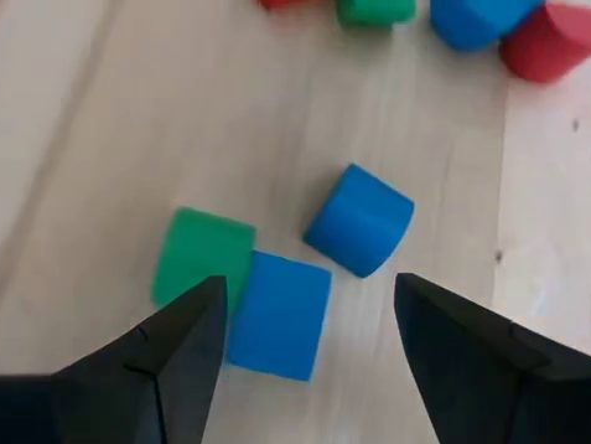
(1) How far does the spot at pixel 160,44 lie from the point of view of this shot? No need to be exact.
Solution: ~17 cm
(2) Between the spot at pixel 160,44 and the spot at pixel 211,168, how far is it? No need to be exact.
Solution: ~6 cm
(3) Please determine how far apart the spot at pixel 167,283 and the spot at pixel 138,177 are. No need to be exact.
Solution: ~5 cm
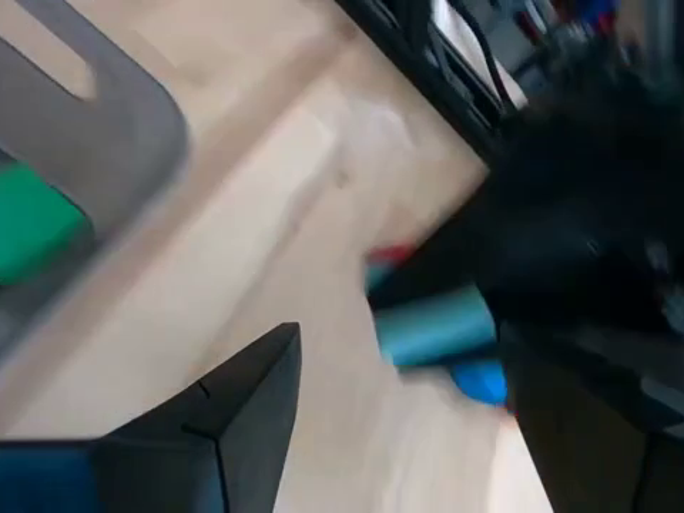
(4) How far does the spot at pixel 566,133 lie from the point of view of this shot? No need to be exact.
Solution: ~11 cm
(5) Between the spot at pixel 626,235 and the spot at pixel 299,116, how far is it? No need to be exact.
Solution: ~23 cm
(6) Please determine how far apart the spot at pixel 429,211 and the spot at pixel 566,133 are. No need to be exact.
Solution: ~24 cm
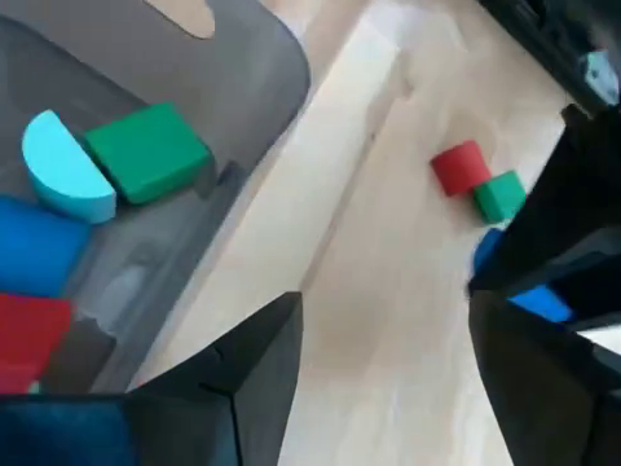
(7) How far does the spot at pixel 465,218 lie from the point of view of this shot? No need to be exact.
Solution: ~28 cm
(8) Between the spot at pixel 412,179 and the spot at pixel 465,218, how far is it? No need to be exact.
Solution: ~5 cm
(9) Please determine how far apart the spot at pixel 115,82 and the spot at pixel 364,194 are. No need to be exact.
Solution: ~14 cm
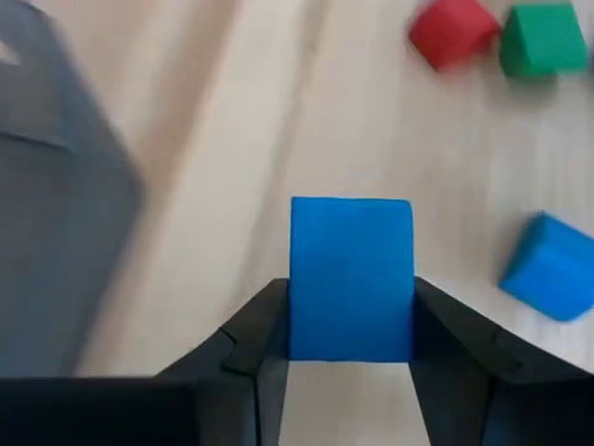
(10) How far does the spot at pixel 262,249 lie from the point of view of this shot? No need to be exact.
Solution: ~17 cm
(11) Between the spot at pixel 417,91 and the spot at pixel 516,266, how far is it? No need to be exact.
Solution: ~10 cm
(12) Please determine how far apart the spot at pixel 371,424 and the spot at pixel 50,55 are. No need to be exact.
Solution: ~23 cm
